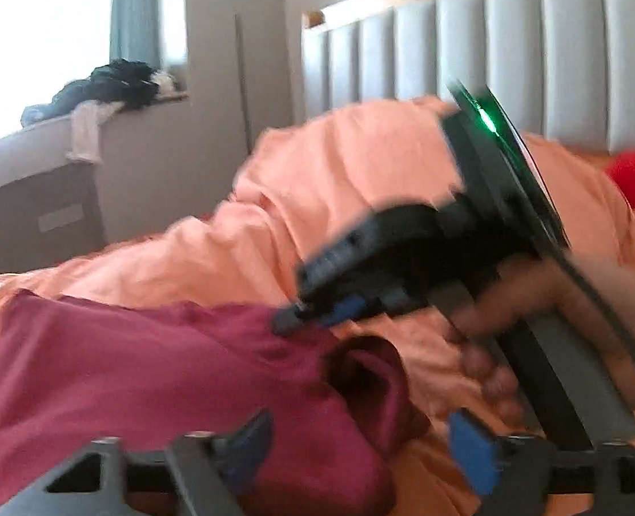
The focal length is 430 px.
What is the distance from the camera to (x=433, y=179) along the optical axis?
52.0 cm

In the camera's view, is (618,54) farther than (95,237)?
No

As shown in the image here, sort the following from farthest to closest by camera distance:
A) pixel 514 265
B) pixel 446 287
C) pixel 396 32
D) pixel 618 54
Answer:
pixel 396 32 → pixel 618 54 → pixel 446 287 → pixel 514 265

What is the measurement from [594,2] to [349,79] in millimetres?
838

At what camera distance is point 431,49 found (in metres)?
1.089

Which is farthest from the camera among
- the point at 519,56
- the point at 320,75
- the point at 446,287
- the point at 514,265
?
the point at 320,75

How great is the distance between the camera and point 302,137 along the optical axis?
83.7 centimetres

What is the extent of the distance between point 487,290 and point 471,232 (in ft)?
0.109

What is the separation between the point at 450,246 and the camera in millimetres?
191

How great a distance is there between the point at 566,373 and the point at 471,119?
4.80 inches

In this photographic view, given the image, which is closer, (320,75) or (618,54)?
(618,54)

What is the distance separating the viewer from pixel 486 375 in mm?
197

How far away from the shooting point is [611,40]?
0.696 metres

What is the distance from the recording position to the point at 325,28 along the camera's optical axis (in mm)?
1430

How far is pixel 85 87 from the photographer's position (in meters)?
1.568

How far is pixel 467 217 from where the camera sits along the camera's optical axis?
0.182m

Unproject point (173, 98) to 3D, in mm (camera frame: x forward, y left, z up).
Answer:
(1791, 659, 736)

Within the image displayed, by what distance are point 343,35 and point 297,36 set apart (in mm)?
728

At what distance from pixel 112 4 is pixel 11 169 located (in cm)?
112.6

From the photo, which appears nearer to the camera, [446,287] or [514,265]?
[514,265]

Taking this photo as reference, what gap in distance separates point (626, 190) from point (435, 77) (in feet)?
2.053

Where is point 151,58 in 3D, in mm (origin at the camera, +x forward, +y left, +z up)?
(2064, 924, 1115)

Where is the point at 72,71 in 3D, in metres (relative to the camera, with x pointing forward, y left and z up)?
(2.066, 1.459, 1.143)
